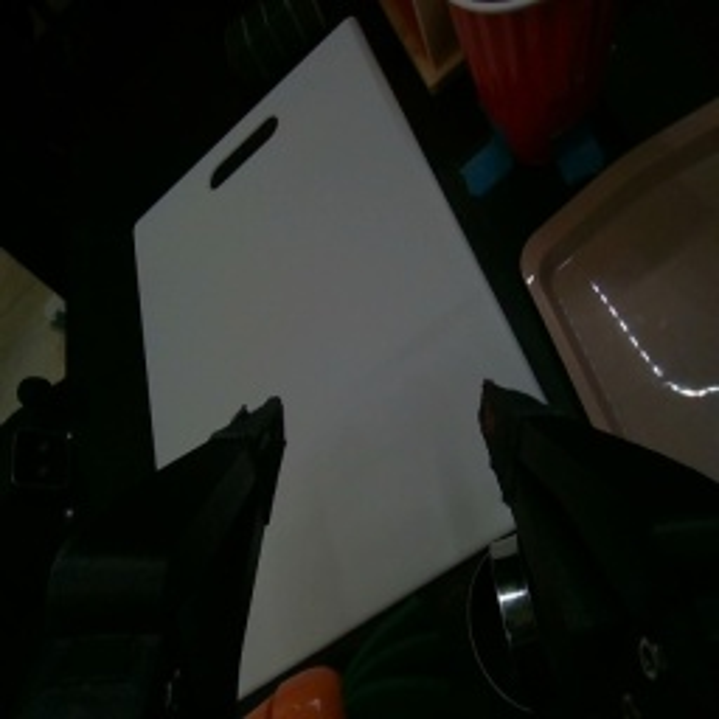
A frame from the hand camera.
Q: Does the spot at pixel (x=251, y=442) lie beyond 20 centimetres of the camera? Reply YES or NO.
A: NO
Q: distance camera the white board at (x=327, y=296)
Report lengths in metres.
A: That's 0.32 metres.
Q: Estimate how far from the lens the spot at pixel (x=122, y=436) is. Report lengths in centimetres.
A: 37 centimetres or so.
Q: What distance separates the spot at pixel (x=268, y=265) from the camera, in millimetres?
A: It's roughly 355 millimetres from the lens.
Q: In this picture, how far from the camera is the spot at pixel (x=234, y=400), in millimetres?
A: It's roughly 328 millimetres from the lens.
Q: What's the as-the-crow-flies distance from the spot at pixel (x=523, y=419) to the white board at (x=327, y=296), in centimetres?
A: That's roughly 22 centimetres.
